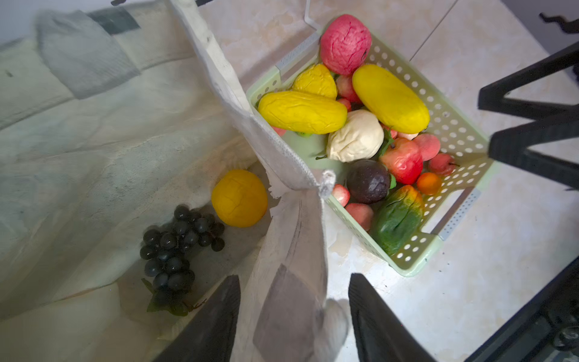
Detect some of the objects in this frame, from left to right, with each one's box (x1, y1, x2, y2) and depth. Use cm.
orange fruit: [211, 170, 267, 227]; 25.3 cm
light green plastic basket: [246, 33, 493, 277]; 29.5 cm
yellow mango: [258, 91, 347, 134]; 26.0 cm
yellow mango: [292, 64, 337, 100]; 29.6 cm
pink peach: [345, 203, 374, 231]; 28.1 cm
yellow mango: [353, 64, 430, 134]; 26.9 cm
green papaya: [371, 185, 424, 255]; 25.9 cm
pink peach: [413, 133, 441, 161]; 30.8 cm
orange fruit: [417, 172, 442, 195]; 30.5 cm

